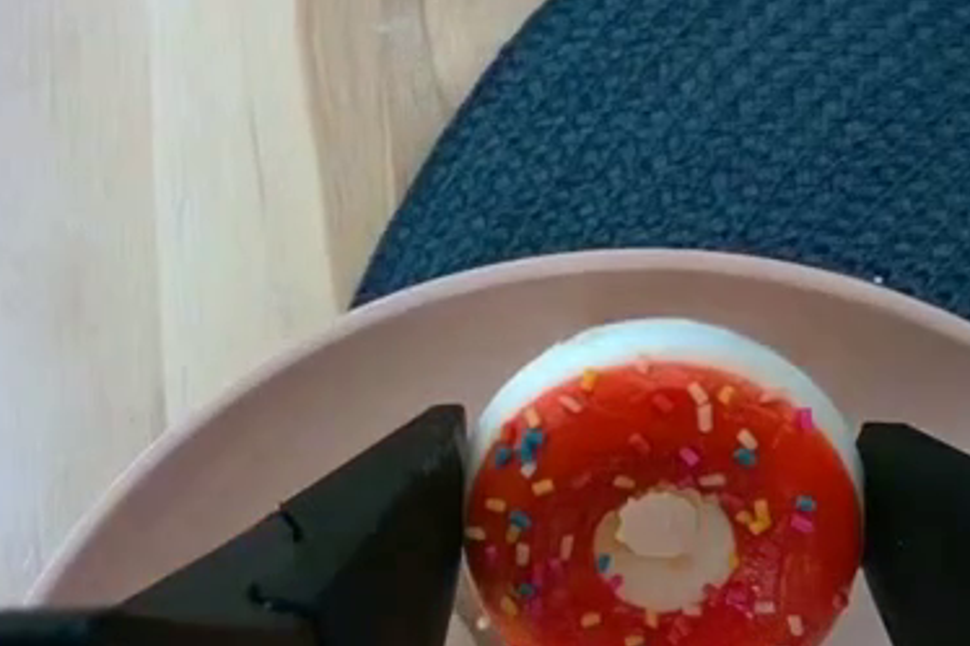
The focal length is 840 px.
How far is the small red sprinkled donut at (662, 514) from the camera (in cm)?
8.5
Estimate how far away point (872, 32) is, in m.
0.14
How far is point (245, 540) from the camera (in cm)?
6.8
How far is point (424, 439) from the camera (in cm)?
9.2
